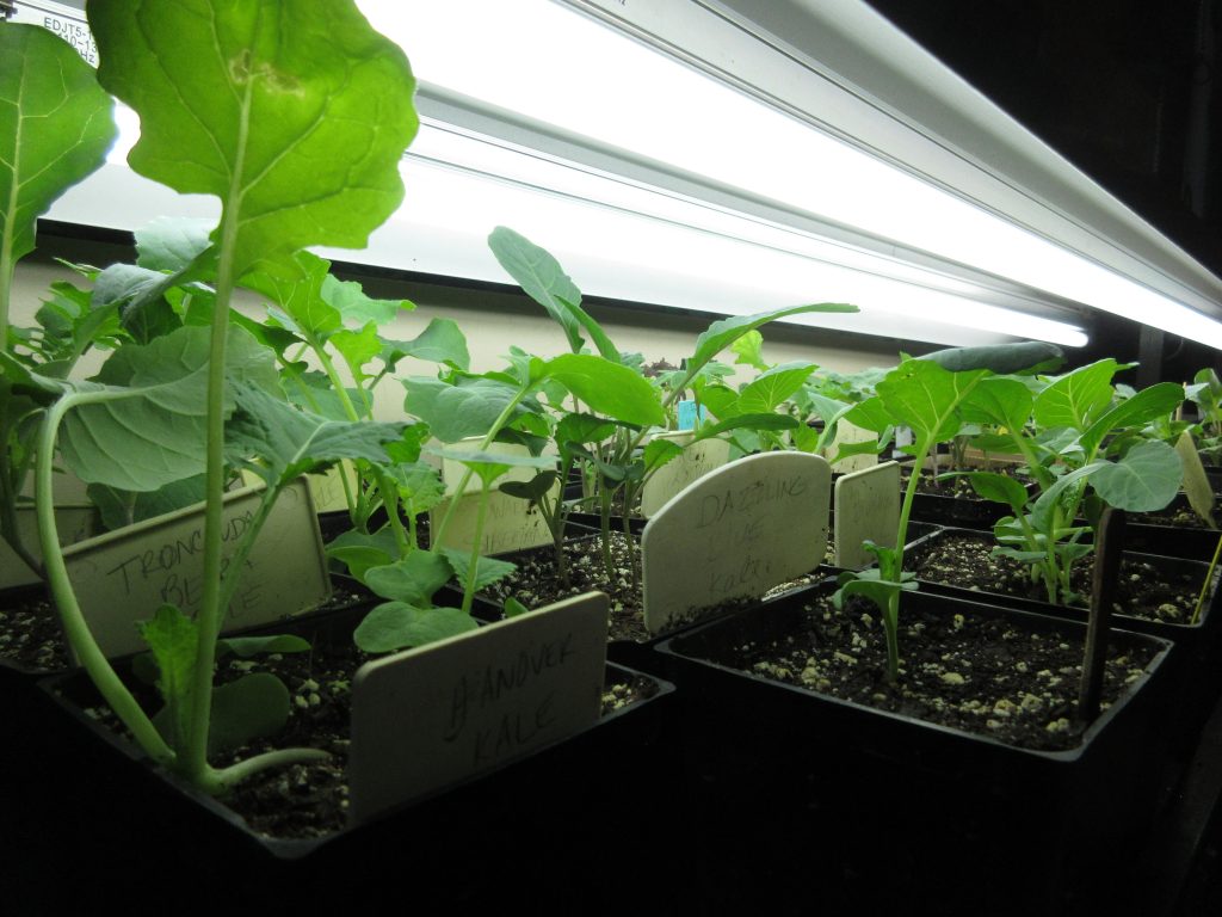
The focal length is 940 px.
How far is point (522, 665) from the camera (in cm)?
15.4
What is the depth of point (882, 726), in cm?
17.7
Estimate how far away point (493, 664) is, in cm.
15.1
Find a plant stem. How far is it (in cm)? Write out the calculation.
Location: (213, 471)
Opposite edges: (198, 783), (252, 80)
Size in the image = √((252 - 198)² + (783 - 80)²) = 705 px
Physical size ≈ 10.9 cm
Distance from the camera = focal length · physical size / size in the image = 940 · 10.9 / 705 = 14.5 cm
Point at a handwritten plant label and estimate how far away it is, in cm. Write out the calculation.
Location: (179, 566)
Opposite edges: (76, 591), (320, 545)
Size in the image = √((320 - 76)² + (591 - 545)²) = 248 px
Physical size ≈ 5.0 cm
Distance from the camera = focal length · physical size / size in the image = 940 · 5.0 / 248 = 19.0 cm
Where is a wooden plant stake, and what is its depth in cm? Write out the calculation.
Location: (1100, 610)
Opposite edges: (1085, 720), (1115, 510)
Size in the image = √((1115 - 1085)² + (720 - 510)²) = 212 px
Physical size ≈ 4.2 cm
Distance from the camera = focal length · physical size / size in the image = 940 · 4.2 / 212 = 18.6 cm
